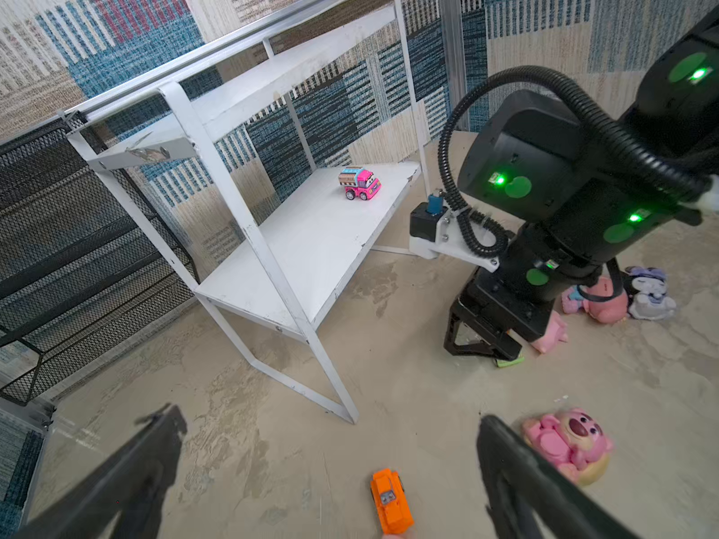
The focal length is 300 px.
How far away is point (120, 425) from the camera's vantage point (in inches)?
18.26

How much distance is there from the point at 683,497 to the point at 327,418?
12.27 inches

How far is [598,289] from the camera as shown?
0.365 metres

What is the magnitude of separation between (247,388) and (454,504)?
0.983 feet

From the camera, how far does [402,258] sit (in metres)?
0.555

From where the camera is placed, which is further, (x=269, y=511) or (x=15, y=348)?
(x=15, y=348)

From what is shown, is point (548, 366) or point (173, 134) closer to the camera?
point (173, 134)

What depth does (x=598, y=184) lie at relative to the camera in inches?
7.60

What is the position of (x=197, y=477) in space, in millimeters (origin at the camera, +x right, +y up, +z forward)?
(-208, -248, 372)

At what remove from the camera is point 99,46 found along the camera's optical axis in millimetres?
425

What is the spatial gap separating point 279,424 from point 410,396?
0.570ft

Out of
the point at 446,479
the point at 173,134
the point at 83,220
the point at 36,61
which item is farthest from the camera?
the point at 83,220

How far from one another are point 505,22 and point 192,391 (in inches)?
36.67

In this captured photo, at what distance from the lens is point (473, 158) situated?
231 millimetres

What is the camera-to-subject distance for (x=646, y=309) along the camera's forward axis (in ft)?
1.165

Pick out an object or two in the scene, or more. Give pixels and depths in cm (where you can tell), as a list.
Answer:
- pink pig (549, 333)
- orange car (390, 501): 28.7 cm

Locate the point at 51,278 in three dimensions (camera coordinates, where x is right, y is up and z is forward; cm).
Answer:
(-56.7, -1.6, 49.8)

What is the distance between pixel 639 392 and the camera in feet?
1.061
